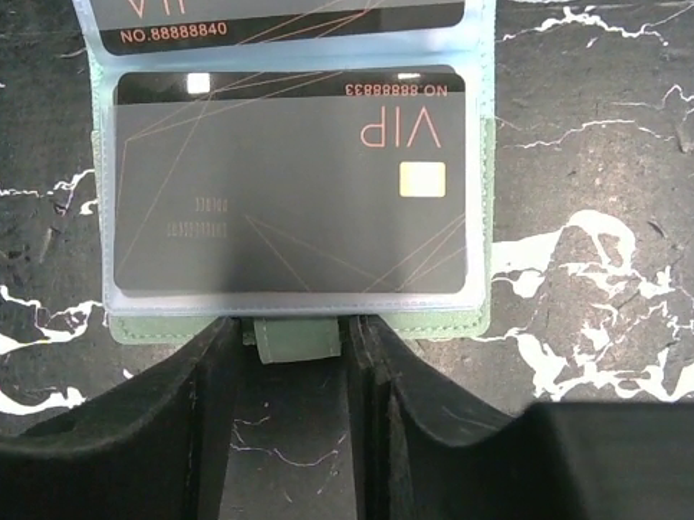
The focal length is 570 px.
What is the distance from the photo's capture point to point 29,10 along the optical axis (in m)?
0.141

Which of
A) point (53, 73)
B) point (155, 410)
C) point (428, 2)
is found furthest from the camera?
point (53, 73)

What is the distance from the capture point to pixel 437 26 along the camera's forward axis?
0.126 meters

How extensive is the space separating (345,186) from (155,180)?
0.044 meters

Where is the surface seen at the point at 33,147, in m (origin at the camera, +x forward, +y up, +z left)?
(0.146, 0.030, 0.083)

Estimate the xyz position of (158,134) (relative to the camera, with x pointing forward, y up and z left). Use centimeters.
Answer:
(12.9, 2.9, 4.4)

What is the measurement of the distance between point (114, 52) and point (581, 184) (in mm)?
123

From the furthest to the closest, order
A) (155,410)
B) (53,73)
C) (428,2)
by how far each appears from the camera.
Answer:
(53,73) → (428,2) → (155,410)

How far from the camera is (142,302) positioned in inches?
5.26

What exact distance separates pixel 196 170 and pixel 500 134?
0.079m

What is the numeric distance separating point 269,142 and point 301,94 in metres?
0.013

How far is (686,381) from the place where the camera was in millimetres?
164

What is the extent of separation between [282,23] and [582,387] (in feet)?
0.415

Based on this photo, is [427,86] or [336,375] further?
[336,375]

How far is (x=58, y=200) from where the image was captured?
0.149m

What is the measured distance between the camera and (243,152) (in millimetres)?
130

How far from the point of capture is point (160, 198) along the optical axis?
0.429 ft

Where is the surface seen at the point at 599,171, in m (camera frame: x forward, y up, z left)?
(0.154, 0.024, -0.068)

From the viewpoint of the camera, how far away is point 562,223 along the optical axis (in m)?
0.155

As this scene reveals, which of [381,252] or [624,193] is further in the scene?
[624,193]

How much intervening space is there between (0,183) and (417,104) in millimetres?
112

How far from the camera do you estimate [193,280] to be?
133 millimetres

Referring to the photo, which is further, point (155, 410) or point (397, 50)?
point (397, 50)
